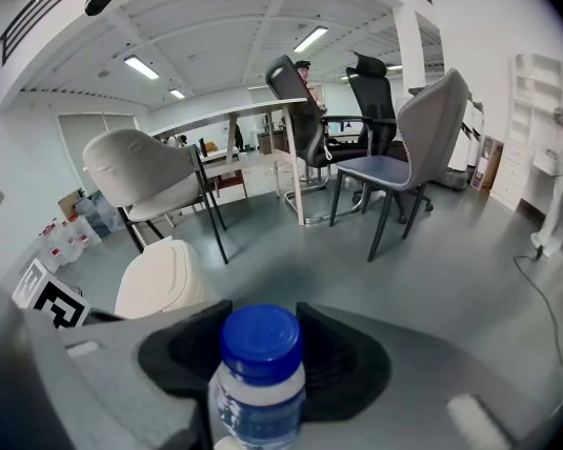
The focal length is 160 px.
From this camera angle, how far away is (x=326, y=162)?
0.847 metres

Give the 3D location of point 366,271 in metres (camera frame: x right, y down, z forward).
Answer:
(0.407, 0.220, 0.703)

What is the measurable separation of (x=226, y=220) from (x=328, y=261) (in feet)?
2.767

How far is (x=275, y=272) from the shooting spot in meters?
0.766

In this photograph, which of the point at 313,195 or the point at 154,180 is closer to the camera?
the point at 154,180

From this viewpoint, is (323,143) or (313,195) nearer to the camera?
(323,143)

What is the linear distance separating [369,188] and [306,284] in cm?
75.6

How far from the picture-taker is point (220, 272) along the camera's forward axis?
794 mm

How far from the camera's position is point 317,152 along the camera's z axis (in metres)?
0.828

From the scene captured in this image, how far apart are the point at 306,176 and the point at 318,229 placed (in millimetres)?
1290

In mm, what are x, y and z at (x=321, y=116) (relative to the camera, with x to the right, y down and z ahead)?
(207, -537, 693)

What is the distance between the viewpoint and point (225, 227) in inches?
43.78

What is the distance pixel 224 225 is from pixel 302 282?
2.276ft

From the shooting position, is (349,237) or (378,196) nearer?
(349,237)

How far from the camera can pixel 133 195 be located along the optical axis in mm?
417

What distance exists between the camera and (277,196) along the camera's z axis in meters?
1.479

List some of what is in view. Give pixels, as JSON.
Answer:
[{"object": "small bottle", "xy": [258, 404]}]

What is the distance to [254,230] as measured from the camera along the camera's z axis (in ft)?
3.517
